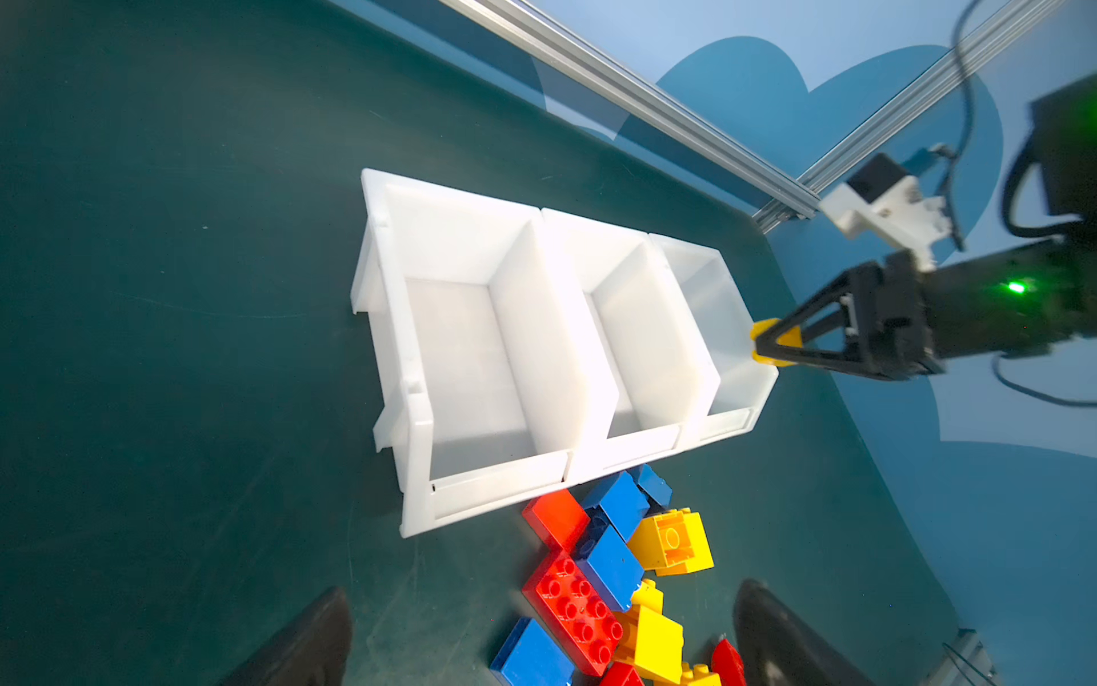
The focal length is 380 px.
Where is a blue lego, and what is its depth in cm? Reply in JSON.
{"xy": [611, 567], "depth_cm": 24.5}
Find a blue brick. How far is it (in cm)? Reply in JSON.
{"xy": [615, 498], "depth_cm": 26.9}
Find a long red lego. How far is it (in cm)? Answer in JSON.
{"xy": [557, 591], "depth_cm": 23.2}
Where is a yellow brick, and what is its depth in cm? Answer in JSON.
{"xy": [649, 649], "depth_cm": 23.7}
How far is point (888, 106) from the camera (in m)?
0.64
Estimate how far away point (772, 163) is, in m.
0.65
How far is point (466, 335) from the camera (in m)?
0.29
